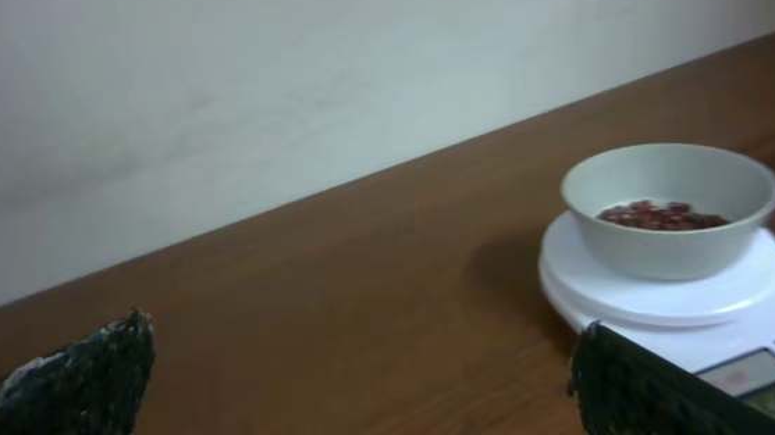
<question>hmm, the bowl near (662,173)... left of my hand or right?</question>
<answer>Right, no doubt.</answer>
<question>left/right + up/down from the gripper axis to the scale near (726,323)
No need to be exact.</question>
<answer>Shift 21 centimeters right and 12 centimeters down.</answer>
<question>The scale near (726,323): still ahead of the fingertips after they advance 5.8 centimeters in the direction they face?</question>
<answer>Yes.</answer>
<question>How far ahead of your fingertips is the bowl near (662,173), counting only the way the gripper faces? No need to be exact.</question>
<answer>Roughly 24 centimeters.</answer>
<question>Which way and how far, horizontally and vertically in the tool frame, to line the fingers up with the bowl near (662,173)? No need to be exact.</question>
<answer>It's 22 centimeters right and 7 centimeters down in the gripper's frame.</answer>
